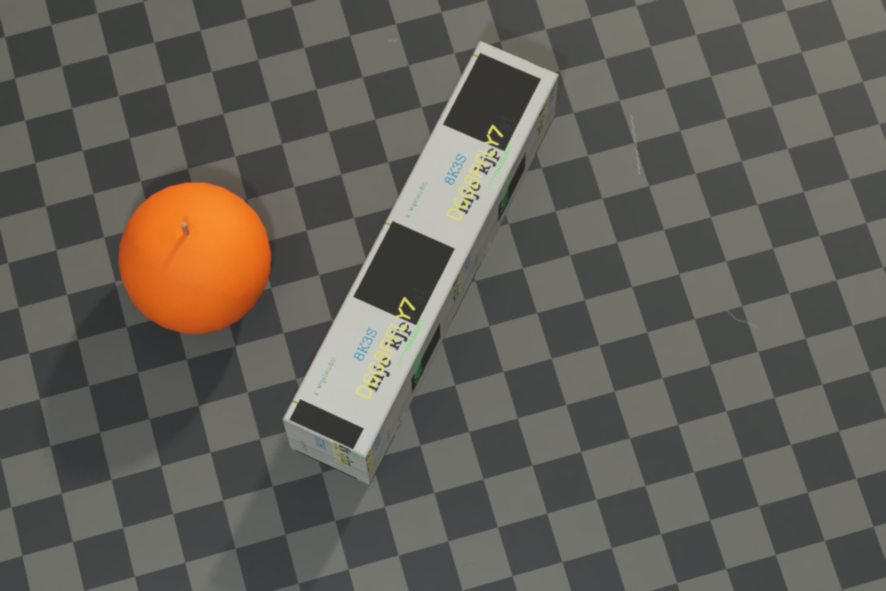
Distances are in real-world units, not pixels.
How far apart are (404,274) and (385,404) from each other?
57mm

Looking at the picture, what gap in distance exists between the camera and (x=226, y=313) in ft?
2.944

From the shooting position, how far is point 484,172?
2.978 ft

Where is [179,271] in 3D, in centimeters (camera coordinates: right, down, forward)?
(-10.8, -1.0, 88.3)

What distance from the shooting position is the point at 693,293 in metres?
0.938

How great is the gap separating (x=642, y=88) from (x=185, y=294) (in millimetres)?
234

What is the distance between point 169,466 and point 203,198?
0.381ft

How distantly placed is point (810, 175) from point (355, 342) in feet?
0.737

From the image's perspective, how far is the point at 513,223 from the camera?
0.949 meters

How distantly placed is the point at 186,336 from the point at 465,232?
0.436 feet

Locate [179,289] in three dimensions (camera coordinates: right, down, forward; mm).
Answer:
(-109, -2, 884)

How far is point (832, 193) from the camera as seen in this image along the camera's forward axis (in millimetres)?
953

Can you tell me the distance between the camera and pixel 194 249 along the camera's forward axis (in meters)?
0.883

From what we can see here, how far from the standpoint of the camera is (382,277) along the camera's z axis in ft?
2.927

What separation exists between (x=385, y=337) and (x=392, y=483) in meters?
0.068

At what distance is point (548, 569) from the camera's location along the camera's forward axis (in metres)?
0.897

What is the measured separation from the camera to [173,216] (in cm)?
88.9

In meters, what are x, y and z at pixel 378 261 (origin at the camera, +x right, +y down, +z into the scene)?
(-0.027, -0.014, 0.895)
